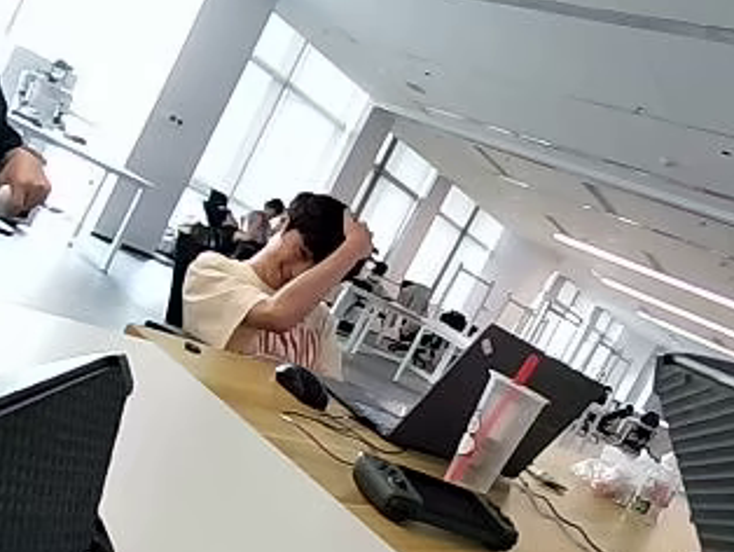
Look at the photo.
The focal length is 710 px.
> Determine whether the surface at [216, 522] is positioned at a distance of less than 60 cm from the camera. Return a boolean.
True
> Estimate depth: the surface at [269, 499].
59.6 cm.
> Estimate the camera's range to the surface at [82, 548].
8.7 cm.
